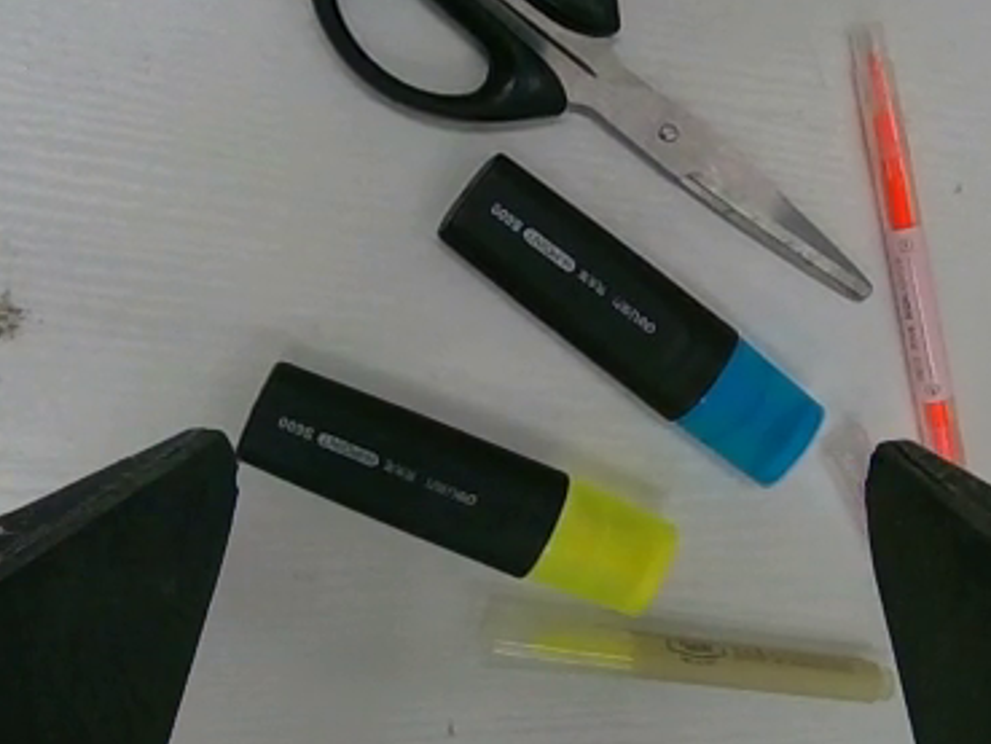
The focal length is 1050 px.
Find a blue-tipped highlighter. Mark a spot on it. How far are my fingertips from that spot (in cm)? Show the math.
Where the fingertips would meet: at (543, 456), depth: about 14.9 cm
Blue-tipped highlighter: at (514, 226), depth: about 23.4 cm
Ahead = object depth - fingertip depth = 23.4 - 14.9 = 8.5 cm
Right of the fingertips: about -1.0 cm
Down from the fingertips: about -4.1 cm
Total distance = sqrt(ahead^2 + right^2 + down^2) = sqrt(8.5^2 + (-1.0)^2 + (-4.1)^2) = 9.5 cm
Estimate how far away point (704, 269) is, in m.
0.26
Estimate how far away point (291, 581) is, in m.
0.24
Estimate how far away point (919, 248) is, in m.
0.27
